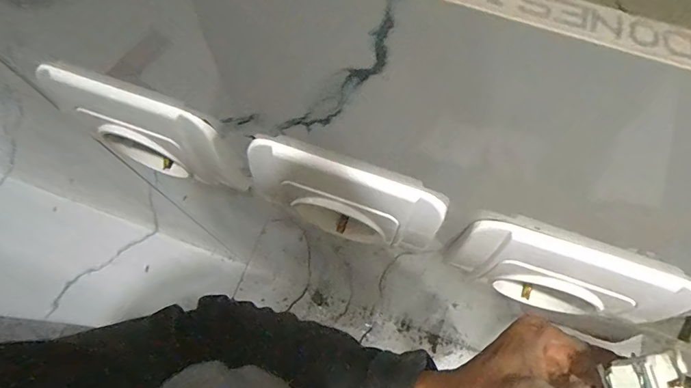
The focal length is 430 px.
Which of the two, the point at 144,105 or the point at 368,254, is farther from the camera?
the point at 368,254

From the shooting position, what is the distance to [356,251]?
25.89 inches

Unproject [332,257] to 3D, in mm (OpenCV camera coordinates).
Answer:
(-21, 97, 657)

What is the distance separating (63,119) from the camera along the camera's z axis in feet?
2.21

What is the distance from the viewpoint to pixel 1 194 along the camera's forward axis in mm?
707

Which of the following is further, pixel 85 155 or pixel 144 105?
pixel 85 155

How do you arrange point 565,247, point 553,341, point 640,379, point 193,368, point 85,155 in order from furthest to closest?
1. point 85,155
2. point 193,368
3. point 553,341
4. point 640,379
5. point 565,247

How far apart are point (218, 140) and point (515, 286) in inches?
5.80

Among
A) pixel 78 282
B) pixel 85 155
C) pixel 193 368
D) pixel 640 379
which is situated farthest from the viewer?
pixel 85 155

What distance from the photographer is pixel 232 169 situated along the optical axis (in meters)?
0.20

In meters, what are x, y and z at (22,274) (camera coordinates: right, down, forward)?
(-0.546, 0.137, 0.721)

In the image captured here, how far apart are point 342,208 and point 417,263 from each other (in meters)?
0.50

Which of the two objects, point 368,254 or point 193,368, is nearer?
point 193,368

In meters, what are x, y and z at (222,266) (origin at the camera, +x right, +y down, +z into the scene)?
(-0.193, 0.115, 0.672)

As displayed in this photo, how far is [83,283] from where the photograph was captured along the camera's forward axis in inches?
25.92

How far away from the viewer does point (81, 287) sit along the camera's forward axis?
25.86 inches

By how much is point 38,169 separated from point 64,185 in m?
0.05

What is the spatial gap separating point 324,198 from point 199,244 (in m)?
0.56

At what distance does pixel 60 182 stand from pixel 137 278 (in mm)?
259

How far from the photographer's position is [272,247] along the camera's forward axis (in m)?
0.67

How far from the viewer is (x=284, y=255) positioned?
66.6 cm

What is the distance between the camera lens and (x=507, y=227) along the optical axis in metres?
0.15

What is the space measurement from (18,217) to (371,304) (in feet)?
2.00
